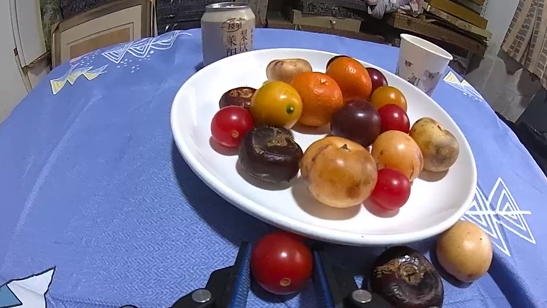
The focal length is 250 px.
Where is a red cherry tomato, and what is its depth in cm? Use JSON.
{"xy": [280, 260], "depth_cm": 10.3}
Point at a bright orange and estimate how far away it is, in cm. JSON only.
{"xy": [320, 94], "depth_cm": 17.6}
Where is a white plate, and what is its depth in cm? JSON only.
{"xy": [435, 205], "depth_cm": 14.7}
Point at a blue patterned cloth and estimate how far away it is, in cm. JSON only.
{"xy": [85, 214], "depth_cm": 13.4}
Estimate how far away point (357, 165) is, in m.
0.124
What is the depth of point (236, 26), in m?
0.228
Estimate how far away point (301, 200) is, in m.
0.150
